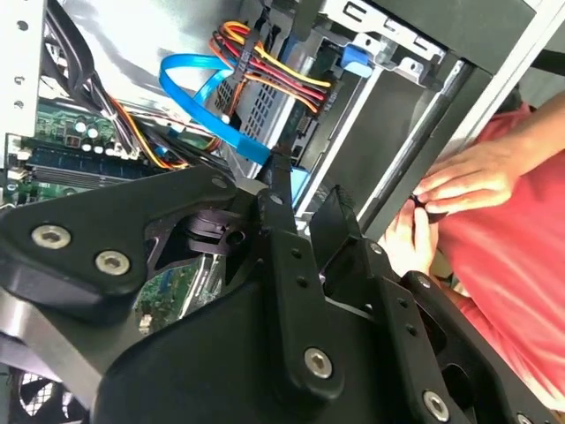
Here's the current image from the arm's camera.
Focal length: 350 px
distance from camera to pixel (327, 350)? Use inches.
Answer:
Roughly 2.6 in
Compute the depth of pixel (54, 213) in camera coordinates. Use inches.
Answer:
Roughly 2.7 in
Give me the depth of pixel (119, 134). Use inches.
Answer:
Roughly 9.8 in
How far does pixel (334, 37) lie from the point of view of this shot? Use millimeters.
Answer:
Roughly 179 mm
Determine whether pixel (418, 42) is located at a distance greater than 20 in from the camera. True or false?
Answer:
False
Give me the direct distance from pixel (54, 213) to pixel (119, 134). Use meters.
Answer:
Roughly 0.201 m
